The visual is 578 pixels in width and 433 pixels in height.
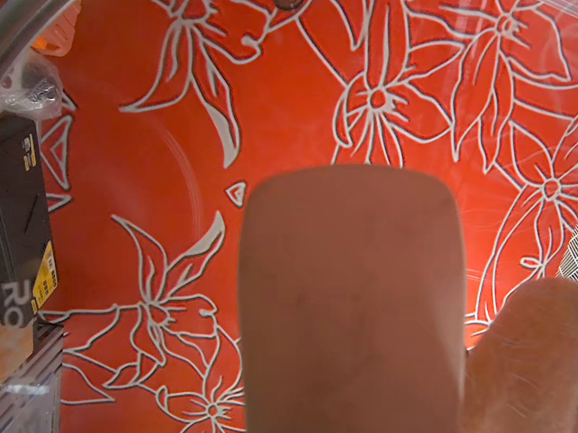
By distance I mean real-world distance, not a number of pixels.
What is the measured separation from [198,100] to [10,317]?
1.238ft

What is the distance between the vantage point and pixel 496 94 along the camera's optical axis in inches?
23.74

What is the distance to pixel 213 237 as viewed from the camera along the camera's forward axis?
67.8 centimetres

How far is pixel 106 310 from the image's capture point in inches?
28.27

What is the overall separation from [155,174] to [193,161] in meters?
0.066

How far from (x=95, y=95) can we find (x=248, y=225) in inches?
25.33

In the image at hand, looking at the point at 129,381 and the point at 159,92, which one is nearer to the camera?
the point at 159,92

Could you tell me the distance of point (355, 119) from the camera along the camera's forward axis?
61.8cm

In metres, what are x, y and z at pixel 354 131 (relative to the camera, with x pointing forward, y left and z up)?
(0.623, -0.116, 0.137)

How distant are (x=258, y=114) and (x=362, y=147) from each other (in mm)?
181

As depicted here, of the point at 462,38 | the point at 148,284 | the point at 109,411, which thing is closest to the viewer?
the point at 462,38

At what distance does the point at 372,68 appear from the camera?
0.599 meters

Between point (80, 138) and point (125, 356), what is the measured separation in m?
0.374

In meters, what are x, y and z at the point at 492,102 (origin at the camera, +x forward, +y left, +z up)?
(0.606, -0.363, 0.192)

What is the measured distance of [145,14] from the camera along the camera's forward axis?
59.6cm

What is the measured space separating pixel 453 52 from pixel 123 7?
1.682ft

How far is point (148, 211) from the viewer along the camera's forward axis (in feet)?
2.201

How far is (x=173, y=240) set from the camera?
2.235 feet

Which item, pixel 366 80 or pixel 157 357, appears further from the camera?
pixel 157 357

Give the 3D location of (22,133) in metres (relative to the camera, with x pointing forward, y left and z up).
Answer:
(0.478, 0.295, 0.086)

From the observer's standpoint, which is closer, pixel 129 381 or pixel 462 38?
pixel 462 38

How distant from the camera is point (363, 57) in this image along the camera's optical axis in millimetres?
596

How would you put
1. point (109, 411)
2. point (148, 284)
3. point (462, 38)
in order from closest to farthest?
1. point (462, 38)
2. point (148, 284)
3. point (109, 411)
